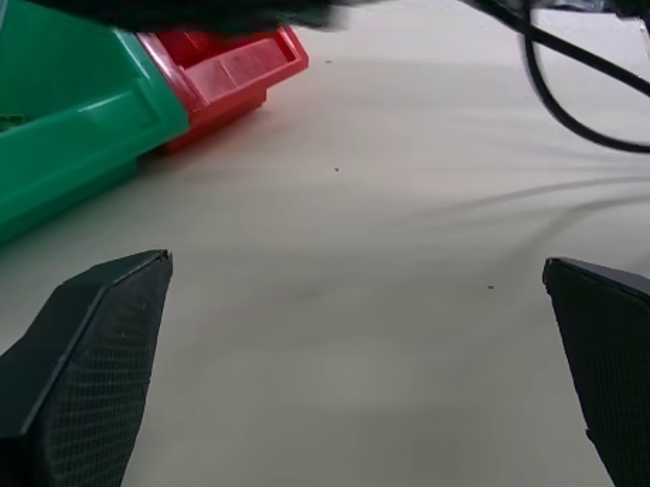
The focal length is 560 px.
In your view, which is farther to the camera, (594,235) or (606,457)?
(594,235)

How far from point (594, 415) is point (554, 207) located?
0.19 m

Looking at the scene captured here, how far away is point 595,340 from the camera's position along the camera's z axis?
0.281ft

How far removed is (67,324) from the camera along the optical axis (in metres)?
0.07

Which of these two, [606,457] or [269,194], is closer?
[606,457]

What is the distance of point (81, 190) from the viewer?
240mm

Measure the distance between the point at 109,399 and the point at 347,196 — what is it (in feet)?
0.64

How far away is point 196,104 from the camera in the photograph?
26.2 cm

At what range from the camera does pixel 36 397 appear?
5.9cm

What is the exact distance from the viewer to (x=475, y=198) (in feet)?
0.86

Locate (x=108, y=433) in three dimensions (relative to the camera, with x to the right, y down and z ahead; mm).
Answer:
(-28, 25, 72)

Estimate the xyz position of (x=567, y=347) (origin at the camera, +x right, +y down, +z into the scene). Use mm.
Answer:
(41, 18, 95)

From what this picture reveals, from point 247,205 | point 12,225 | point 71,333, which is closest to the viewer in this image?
point 71,333

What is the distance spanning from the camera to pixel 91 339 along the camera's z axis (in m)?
0.07

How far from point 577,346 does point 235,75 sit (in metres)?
0.24

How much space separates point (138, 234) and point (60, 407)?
17.4 centimetres

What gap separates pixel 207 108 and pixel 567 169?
0.617 ft

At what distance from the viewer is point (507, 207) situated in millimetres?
256

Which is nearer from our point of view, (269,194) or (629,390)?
(629,390)

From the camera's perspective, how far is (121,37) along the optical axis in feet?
0.81

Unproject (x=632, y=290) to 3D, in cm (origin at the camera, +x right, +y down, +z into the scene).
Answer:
(4.3, 0.7, 7.8)

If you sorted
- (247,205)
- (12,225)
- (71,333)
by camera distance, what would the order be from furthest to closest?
(247,205), (12,225), (71,333)
